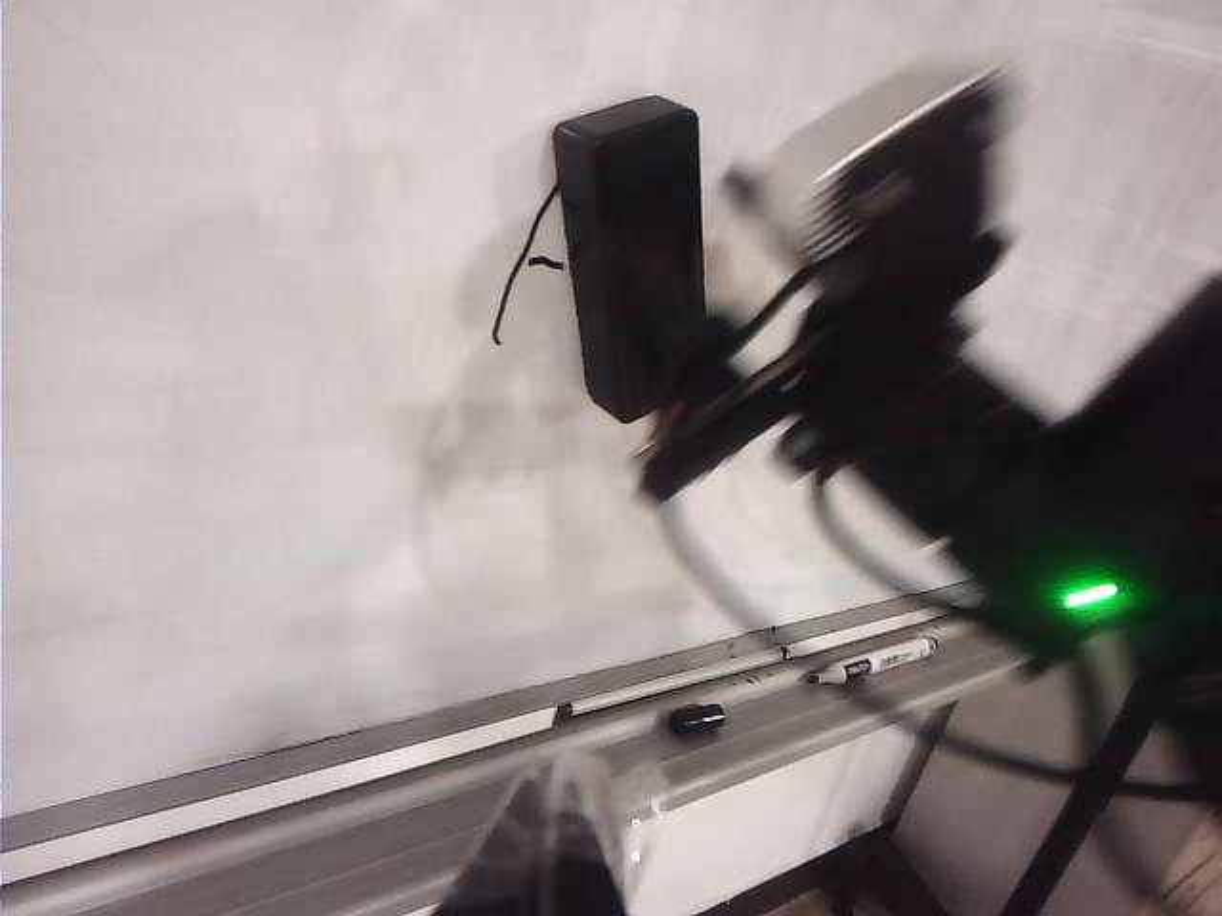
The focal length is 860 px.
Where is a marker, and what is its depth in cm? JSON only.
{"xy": [871, 665], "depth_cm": 63.6}
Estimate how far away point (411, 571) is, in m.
0.39
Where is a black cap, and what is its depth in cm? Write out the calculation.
Pixel: (699, 718)
Edges: (665, 727), (724, 712)
Size in pixels = sqrt((724 - 665)^2 + (727 - 712)^2) = 61 px
True size: about 4.0 cm
Depth = focal length * true size / size in pixels = 860 * 4.0 / 61 = 56.4 cm
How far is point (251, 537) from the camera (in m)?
0.34
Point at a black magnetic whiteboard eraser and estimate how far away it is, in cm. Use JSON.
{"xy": [634, 250], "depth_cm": 33.1}
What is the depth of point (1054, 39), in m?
0.44
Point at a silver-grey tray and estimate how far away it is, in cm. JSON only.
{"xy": [380, 764], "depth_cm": 43.8}
